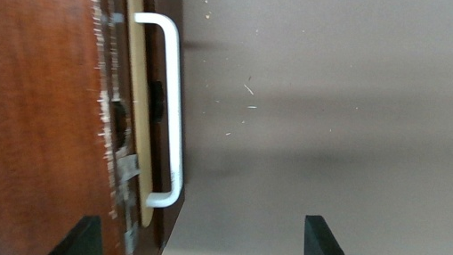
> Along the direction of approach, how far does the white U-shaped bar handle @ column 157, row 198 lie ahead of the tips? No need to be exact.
126 millimeters
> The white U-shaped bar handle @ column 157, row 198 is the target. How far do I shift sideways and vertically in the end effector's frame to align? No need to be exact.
47 millimeters to the left / 37 millimeters down
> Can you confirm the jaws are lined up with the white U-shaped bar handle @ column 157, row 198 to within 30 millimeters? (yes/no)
No
